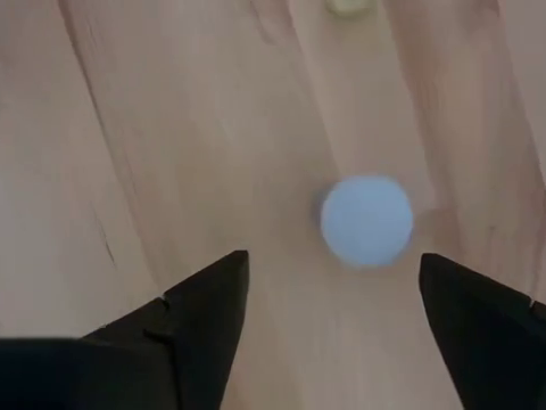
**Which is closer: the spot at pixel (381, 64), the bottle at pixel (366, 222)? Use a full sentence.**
Between the bottle at pixel (366, 222) and the spot at pixel (381, 64), the nearer to the camera turns out to be the bottle at pixel (366, 222).

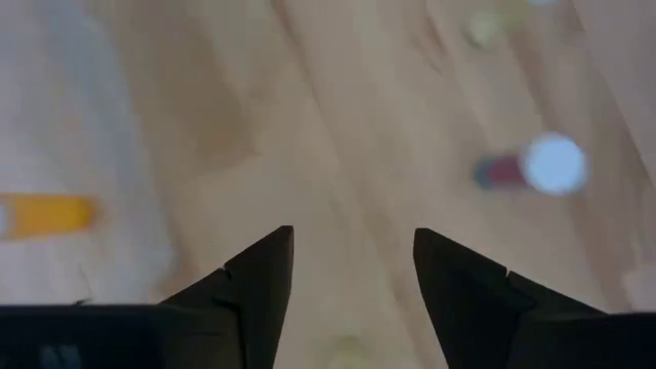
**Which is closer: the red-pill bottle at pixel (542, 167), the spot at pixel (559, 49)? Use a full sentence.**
Between the spot at pixel (559, 49) and the red-pill bottle at pixel (542, 167), the nearer to the camera turns out to be the red-pill bottle at pixel (542, 167).

